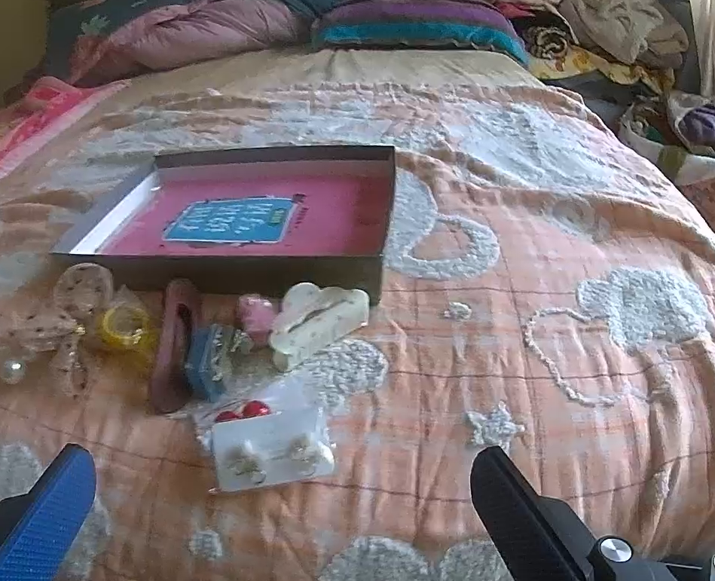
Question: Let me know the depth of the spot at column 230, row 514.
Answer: Depth: 23.1cm.

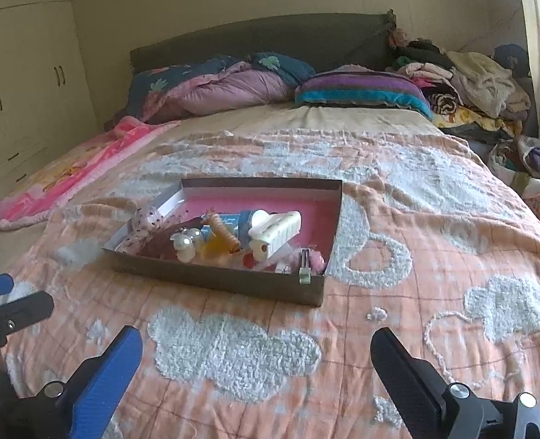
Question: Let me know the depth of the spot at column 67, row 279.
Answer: Depth: 35.0cm.

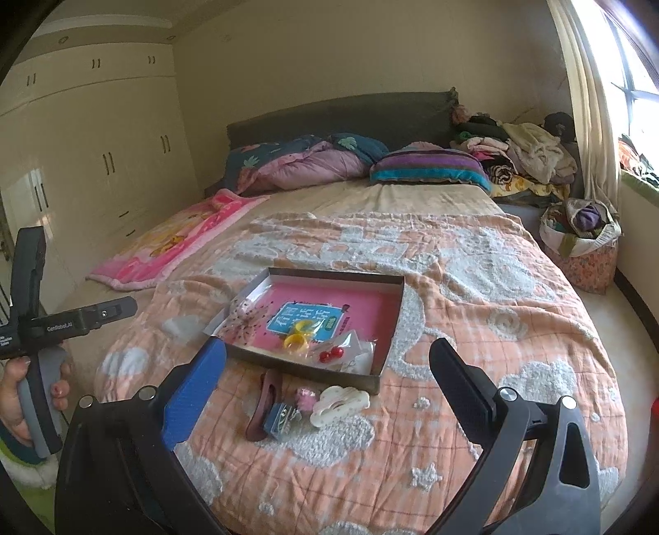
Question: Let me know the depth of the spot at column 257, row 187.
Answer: Depth: 145.0cm.

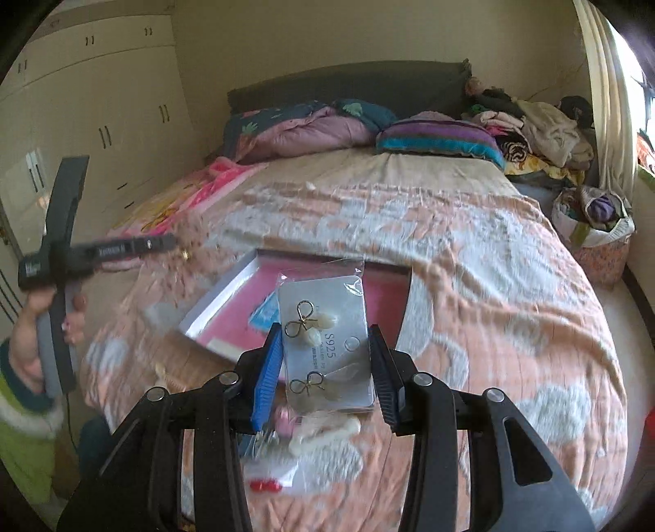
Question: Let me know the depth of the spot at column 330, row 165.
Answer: Depth: 105.3cm.

